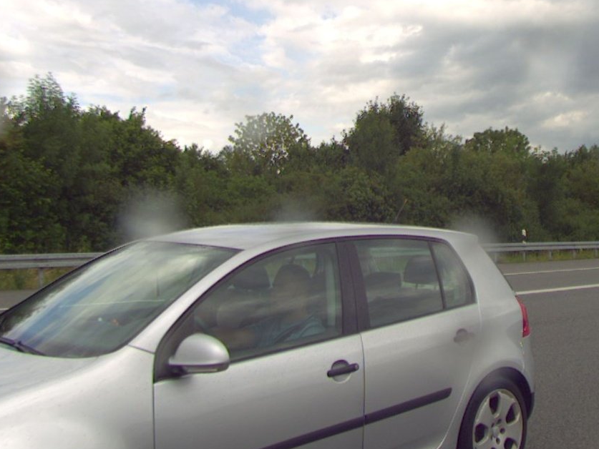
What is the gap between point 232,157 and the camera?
5762cm

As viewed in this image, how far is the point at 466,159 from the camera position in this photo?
40997 mm

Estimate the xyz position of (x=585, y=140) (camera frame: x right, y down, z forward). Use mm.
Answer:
(26145, -7362, 63890)

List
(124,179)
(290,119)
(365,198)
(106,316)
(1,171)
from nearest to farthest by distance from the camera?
1. (106,316)
2. (1,171)
3. (124,179)
4. (365,198)
5. (290,119)

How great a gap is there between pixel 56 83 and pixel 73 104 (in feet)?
5.09

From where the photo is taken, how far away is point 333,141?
54.2 m

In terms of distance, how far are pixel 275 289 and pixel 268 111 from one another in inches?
2087

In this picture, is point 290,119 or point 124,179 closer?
point 124,179

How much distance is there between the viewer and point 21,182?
82.4 feet

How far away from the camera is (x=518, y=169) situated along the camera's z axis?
1764 inches

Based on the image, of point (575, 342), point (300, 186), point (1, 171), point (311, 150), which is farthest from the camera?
point (311, 150)

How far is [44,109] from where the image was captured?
1043 inches

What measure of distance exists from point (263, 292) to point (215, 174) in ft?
129

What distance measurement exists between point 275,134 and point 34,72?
33797 millimetres

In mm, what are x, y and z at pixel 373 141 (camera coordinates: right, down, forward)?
(3948, -4288, 37695)

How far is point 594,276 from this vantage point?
19.0 meters

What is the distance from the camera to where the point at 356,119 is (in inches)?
1511

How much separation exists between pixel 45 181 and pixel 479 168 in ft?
81.9

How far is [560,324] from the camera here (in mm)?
10212

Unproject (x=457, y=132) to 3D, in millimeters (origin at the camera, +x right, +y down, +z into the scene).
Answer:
(9153, -5110, 40575)

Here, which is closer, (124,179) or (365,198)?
(124,179)

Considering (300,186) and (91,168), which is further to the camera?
(300,186)

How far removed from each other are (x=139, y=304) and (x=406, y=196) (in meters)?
33.7
